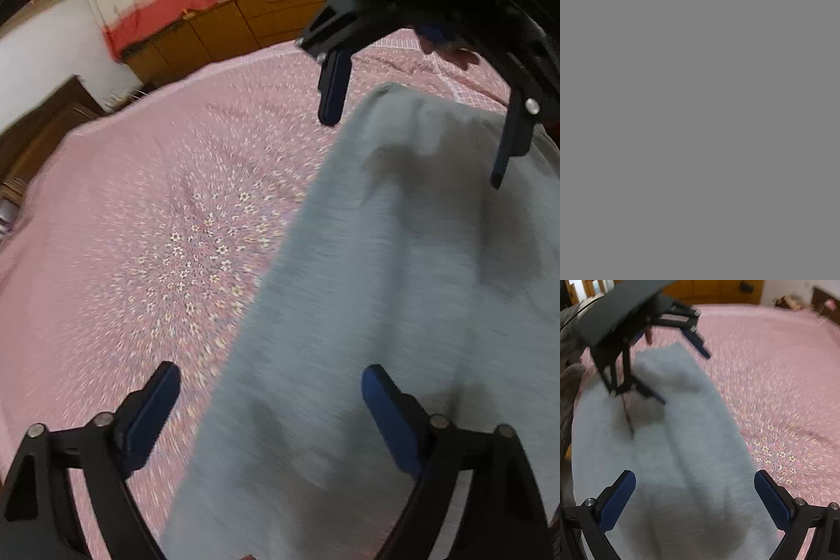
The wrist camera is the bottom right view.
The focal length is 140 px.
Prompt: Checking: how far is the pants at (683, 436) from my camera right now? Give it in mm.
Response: 218 mm from the camera.

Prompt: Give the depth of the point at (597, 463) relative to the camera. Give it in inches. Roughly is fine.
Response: Its depth is about 8 in.

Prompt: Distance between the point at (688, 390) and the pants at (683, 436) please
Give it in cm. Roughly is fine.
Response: ~10 cm

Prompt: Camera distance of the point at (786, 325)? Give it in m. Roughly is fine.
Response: It's about 0.57 m away.

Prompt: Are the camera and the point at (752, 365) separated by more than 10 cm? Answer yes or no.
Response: Yes.

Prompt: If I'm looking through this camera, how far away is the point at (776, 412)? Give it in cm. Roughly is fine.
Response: About 24 cm from the camera.

